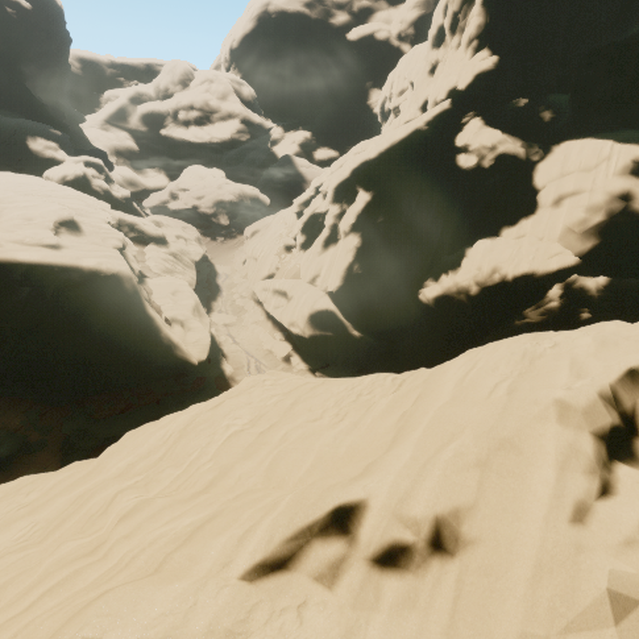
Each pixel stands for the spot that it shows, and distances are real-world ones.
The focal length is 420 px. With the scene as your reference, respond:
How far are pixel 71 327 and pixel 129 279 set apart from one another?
5.07 metres

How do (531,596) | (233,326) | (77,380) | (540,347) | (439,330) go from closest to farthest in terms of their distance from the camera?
(531,596) → (540,347) → (77,380) → (439,330) → (233,326)

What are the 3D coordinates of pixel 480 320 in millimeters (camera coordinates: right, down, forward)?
(11206, 28, 29935)

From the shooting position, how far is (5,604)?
7685 mm

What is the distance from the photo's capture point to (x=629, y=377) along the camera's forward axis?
25.6 ft

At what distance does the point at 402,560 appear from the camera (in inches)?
259

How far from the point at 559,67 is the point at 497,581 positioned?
3957 cm

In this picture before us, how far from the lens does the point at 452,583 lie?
6322 millimetres

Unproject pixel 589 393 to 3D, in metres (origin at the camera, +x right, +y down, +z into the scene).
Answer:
(4.50, 1.22, 7.26)

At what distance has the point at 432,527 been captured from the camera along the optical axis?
668 centimetres

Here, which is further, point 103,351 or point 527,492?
point 103,351

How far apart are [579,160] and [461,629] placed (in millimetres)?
30410

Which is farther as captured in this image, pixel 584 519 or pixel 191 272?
pixel 191 272

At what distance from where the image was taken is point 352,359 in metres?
35.6

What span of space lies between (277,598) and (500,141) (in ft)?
106

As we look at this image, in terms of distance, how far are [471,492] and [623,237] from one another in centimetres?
2642

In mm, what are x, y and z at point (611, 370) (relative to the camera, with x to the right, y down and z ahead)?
(5219, 901, 7762)

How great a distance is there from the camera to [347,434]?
10397mm

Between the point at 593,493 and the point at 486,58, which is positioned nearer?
the point at 593,493

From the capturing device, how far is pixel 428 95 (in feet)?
122

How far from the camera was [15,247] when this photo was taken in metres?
25.3

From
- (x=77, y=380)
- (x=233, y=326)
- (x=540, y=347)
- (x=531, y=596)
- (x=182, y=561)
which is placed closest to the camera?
(x=531, y=596)

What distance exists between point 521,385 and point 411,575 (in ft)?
13.2
